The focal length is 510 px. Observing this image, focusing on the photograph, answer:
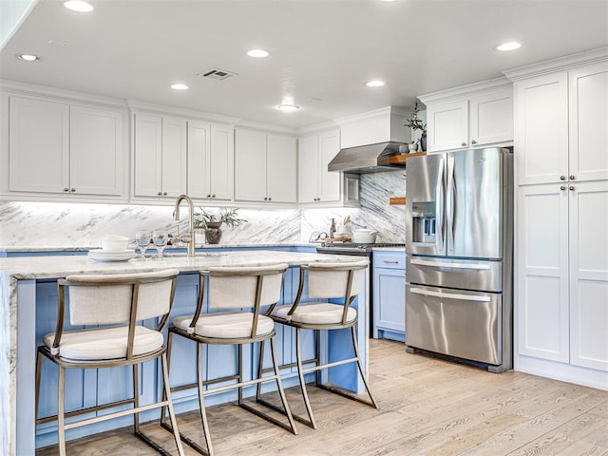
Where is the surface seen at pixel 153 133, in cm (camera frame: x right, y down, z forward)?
(-156, -98, 534)

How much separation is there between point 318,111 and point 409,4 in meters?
2.71

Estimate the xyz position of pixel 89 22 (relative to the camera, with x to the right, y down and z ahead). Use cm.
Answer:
(-130, -125, 313)

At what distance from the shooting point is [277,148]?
254 inches

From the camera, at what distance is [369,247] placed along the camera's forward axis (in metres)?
5.23

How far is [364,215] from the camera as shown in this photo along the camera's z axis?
6.18m

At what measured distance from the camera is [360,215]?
622 centimetres

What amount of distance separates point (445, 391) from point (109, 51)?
131 inches

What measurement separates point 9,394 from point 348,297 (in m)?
1.71

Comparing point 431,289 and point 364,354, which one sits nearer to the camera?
point 364,354

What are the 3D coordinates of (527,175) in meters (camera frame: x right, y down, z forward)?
(1.71, -0.40, 3.93)

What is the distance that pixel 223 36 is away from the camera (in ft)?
11.1

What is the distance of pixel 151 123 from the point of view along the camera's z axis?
210 inches

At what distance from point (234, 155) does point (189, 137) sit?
0.61 m

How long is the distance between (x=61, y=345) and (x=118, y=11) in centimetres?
194

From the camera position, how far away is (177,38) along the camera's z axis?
341 cm

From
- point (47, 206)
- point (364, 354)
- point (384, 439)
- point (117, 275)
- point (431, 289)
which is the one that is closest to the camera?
point (117, 275)

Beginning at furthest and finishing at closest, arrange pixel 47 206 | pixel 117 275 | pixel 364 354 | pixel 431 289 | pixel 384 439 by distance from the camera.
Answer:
pixel 47 206 > pixel 431 289 > pixel 364 354 > pixel 384 439 > pixel 117 275

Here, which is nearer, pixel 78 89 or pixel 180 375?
pixel 180 375

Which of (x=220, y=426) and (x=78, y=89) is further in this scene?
(x=78, y=89)

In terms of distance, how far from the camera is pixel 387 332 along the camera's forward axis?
16.8 ft

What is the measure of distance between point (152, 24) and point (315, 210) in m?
3.91

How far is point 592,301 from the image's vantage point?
3.58 meters
